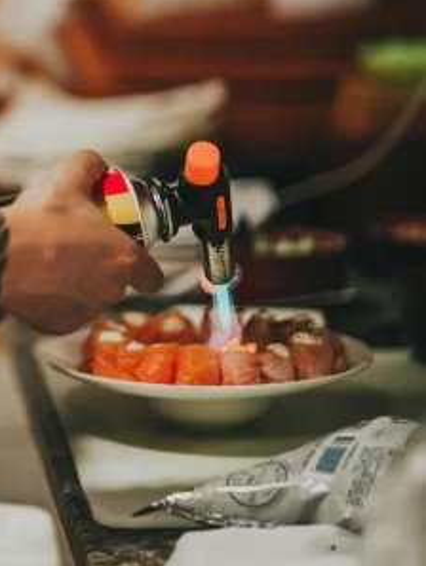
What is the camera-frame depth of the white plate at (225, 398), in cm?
222.5
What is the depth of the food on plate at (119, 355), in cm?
225.0
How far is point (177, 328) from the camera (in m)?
2.29
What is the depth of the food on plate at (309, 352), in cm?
222.4
